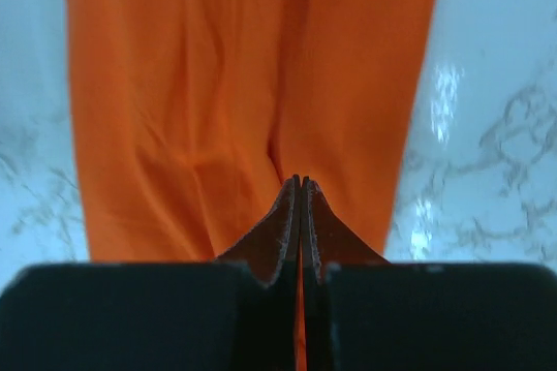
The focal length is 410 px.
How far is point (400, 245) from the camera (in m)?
0.204
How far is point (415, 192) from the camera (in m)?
0.195
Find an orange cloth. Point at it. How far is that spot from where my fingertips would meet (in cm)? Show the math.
Where the fingertips would meet: at (301, 188), depth ~ 14.9 cm
Orange cloth: at (248, 18), depth ~ 18.1 cm
Forward = object depth - fingertip depth = 18.1 - 14.9 = 3.2 cm
Right of the fingertips ~ -2.4 cm
Down from the fingertips ~ -7.2 cm
Straight-line distance = sqrt(forward**2 + right**2 + down**2) = sqrt(3.2**2 + (-2.4)**2 + (-7.2)**2) = 8.2 cm
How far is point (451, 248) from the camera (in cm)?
19.9
